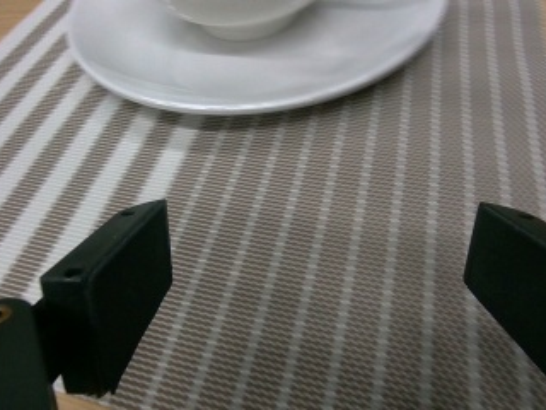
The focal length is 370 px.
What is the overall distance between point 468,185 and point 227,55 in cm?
13.1

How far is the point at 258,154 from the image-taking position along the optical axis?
6.17 inches

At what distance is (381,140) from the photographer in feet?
0.51

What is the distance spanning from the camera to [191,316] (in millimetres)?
121

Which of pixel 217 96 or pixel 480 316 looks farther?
pixel 217 96

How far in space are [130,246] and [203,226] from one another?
6.4 cm

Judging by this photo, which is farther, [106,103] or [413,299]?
[106,103]

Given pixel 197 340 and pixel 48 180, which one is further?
pixel 48 180

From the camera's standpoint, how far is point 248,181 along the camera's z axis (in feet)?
0.49

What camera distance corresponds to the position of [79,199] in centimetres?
15.4

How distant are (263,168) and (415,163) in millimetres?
61

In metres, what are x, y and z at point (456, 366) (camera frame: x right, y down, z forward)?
(0.053, 0.046, 0.105)

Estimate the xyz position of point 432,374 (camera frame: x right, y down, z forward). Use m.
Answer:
(0.046, 0.048, 0.104)

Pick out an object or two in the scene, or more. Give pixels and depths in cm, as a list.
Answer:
- plate (260, 77): 17.9 cm
- placemat (330, 246): 13.0 cm

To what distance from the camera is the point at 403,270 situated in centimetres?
12.2

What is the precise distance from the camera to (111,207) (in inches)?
5.88

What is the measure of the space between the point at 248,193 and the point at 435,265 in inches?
2.86

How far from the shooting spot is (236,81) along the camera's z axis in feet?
0.59
